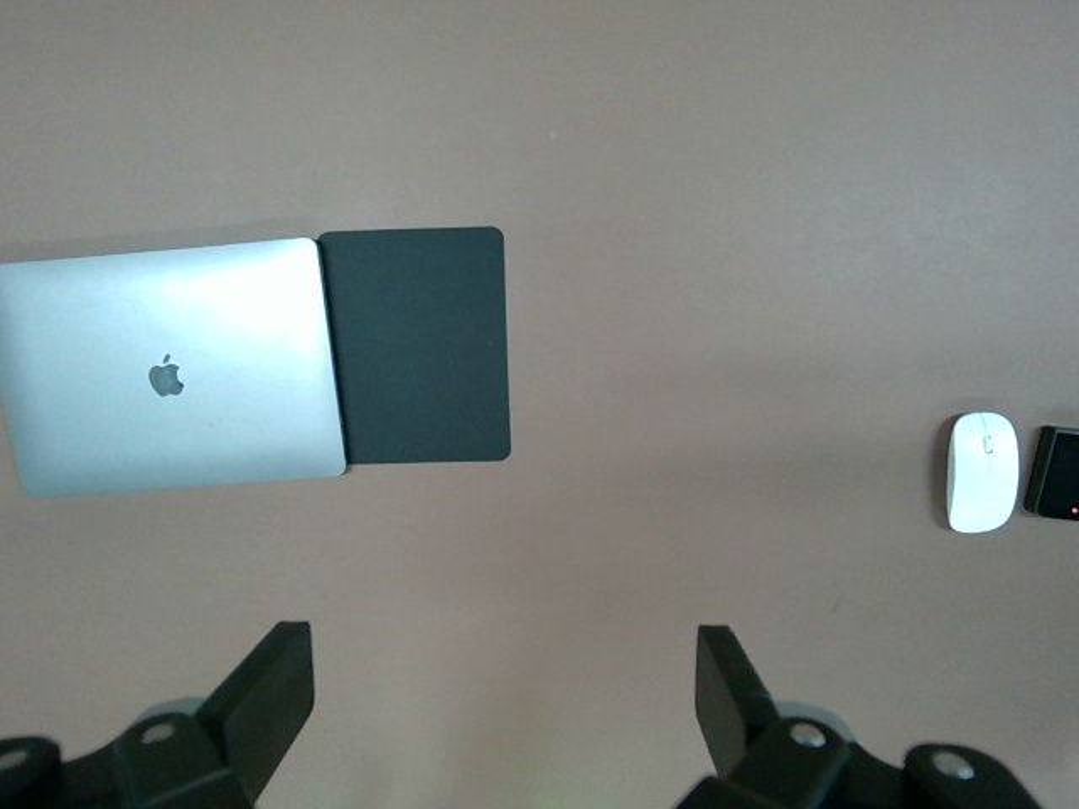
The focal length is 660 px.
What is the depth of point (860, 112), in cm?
55.0
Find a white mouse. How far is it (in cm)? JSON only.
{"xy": [983, 450], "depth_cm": 57.3}
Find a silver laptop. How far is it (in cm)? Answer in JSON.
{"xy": [166, 369], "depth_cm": 57.4}
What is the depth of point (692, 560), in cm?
61.2
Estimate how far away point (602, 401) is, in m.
0.59
